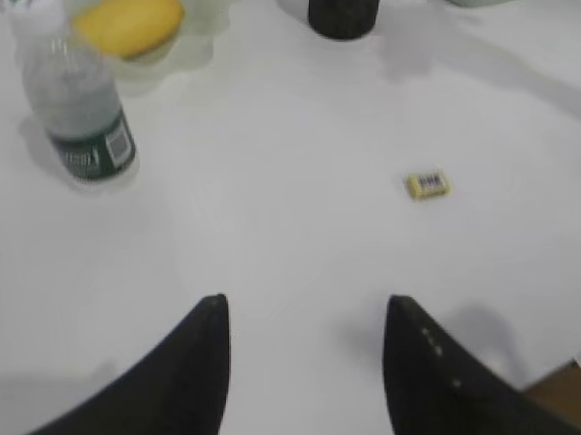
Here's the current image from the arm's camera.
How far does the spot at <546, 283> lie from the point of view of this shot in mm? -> 399
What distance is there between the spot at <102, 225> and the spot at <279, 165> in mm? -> 156
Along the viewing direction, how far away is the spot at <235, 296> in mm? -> 382
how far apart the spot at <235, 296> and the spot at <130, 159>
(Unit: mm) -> 142
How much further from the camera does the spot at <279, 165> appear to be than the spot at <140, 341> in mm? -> 87
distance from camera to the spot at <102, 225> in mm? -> 410
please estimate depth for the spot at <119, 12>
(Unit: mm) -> 473
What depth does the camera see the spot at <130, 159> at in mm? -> 410
